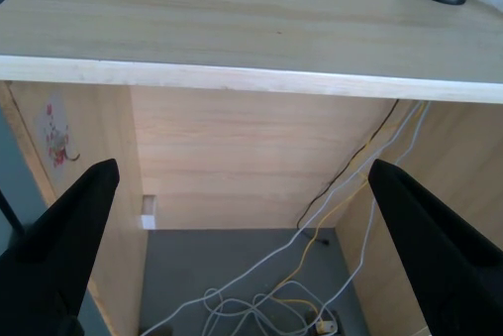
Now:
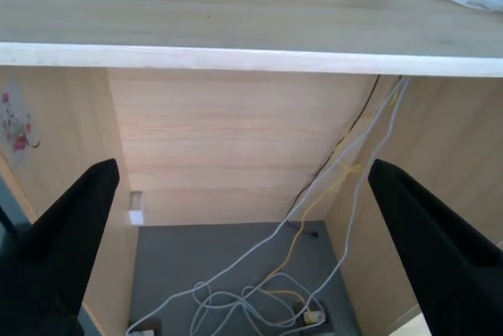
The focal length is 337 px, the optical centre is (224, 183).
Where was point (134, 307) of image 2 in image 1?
[144, 314]
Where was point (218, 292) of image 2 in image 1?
[229, 300]
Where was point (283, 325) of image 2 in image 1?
[295, 335]
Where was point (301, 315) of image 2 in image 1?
[313, 325]
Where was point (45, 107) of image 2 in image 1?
[80, 117]
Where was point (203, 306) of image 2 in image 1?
[214, 314]
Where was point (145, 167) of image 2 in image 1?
[159, 171]
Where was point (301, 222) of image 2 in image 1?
[315, 230]
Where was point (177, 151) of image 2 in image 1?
[194, 156]
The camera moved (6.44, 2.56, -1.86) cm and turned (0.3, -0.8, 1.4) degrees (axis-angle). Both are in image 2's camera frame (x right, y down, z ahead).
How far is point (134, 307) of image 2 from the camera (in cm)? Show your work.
Same point in image 1: (144, 314)
Lens distortion: small
Without the rotation = (144, 314) rotated by (-0.3, 0.8, -1.4) degrees = (152, 317)
Parallax in x = 152 - 134 = 18 px
Pixels from centre = 152 - 224 = -72 px
Depth = (focal length * move right - pixels from centre * move ahead) / parallax = (337 * 6.44 - (-72) * (-1.86)) / 18 = (2170.28 - 133.92) / 18 = 2036.36 / 18 = 113.1 cm
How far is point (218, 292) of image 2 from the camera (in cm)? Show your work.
Same point in image 1: (229, 300)
Lens distortion: small
Without the rotation = (229, 300) rotated by (-0.3, 0.8, -1.4) degrees = (237, 302)
Parallax in x = 237 - 218 = 19 px
Pixels from centre = 237 - 224 = 13 px
Depth = (focal length * move right - pixels from centre * move ahead) / parallax = (337 * 6.44 - 13 * (-1.86)) / 19 = (2170.28 - (-24.18)) / 19 = 2194.46 / 19 = 115.5 cm
